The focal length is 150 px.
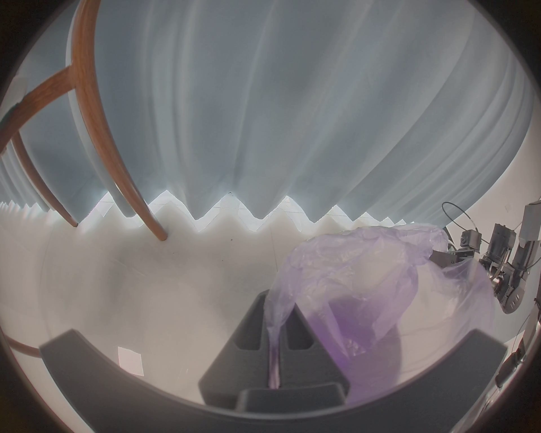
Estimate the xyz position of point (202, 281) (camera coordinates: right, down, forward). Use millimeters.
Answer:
(-167, 160, 319)

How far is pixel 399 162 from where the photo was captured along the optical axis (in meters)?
0.35

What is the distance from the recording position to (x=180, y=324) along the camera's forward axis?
24.8 centimetres

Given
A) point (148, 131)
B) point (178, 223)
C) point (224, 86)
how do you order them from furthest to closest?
point (178, 223) > point (148, 131) > point (224, 86)

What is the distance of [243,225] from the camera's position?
442 mm

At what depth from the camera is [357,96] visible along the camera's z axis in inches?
8.75

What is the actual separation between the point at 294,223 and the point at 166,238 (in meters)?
0.40

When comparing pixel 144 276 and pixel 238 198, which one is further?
pixel 238 198

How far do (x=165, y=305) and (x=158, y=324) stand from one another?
4.8 centimetres

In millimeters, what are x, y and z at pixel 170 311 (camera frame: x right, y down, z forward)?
(-228, 218, 256)

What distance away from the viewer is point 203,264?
0.34 meters

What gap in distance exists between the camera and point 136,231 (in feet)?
1.05

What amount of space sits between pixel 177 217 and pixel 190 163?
0.22 meters

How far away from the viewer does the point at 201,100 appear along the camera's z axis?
162mm

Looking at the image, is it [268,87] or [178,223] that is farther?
[178,223]

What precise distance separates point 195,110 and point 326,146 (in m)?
0.30

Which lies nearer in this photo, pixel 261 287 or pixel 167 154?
pixel 167 154

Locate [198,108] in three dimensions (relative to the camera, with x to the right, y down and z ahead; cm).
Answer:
(-10.4, -15.7, 16.7)

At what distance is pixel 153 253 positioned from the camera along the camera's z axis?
1.024 feet

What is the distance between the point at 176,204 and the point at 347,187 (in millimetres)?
502

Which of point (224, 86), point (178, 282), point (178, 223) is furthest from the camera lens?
point (178, 223)

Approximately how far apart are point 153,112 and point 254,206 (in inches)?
13.01

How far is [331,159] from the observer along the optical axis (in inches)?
13.76
